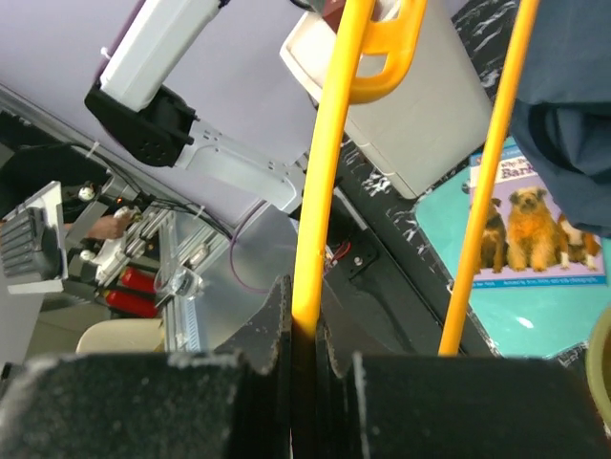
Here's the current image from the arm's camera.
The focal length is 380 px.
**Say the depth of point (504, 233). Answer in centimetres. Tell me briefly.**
Looks like 50.4 centimetres.

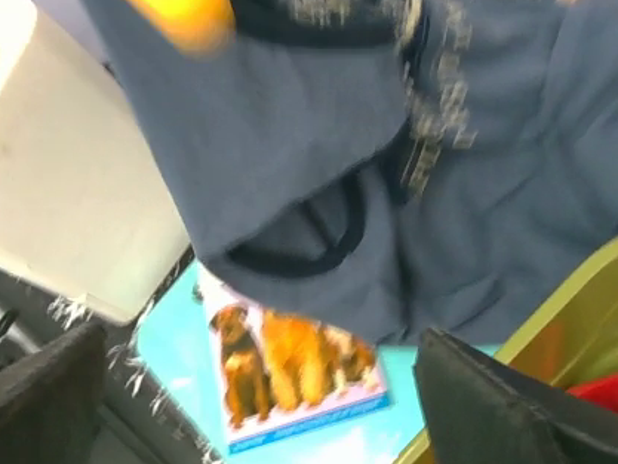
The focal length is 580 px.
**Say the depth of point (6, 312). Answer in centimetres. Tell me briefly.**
Looks like 69.6 centimetres.

